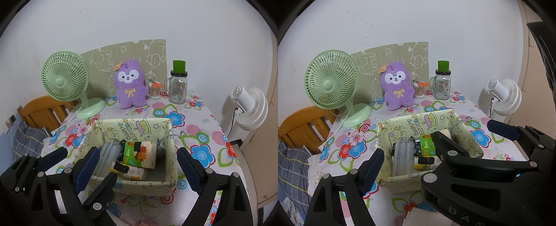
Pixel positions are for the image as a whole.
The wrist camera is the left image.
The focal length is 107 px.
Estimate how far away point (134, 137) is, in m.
0.278
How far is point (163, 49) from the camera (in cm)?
41.9
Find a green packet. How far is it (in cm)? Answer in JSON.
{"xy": [139, 152], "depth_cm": 20.3}
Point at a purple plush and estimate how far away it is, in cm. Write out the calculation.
Pixel: (130, 87)
Edge pixels: (115, 86), (143, 82)
Apparent size = sqrt((143 - 115)^2 + (86 - 82)^2) = 28 px
True size: about 12.2 cm
Distance from the camera = focal length * true size / apparent size = 107 * 12.2 / 28 = 46.6 cm
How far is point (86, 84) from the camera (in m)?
0.360
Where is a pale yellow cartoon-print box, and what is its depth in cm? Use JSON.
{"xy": [132, 128], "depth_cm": 26.4}
